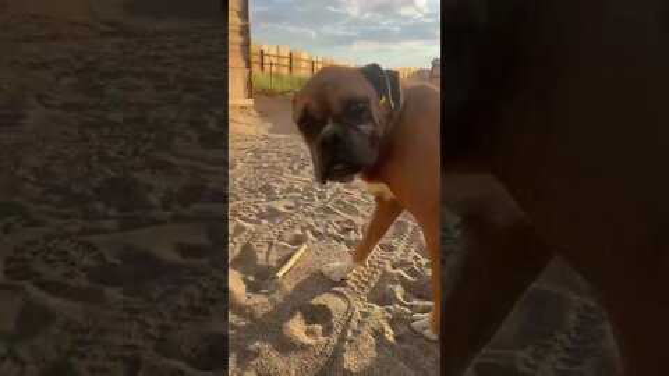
1. For the boxer dog at pixel 377,156, is its width over 0.2 m? Yes or no?
Yes.
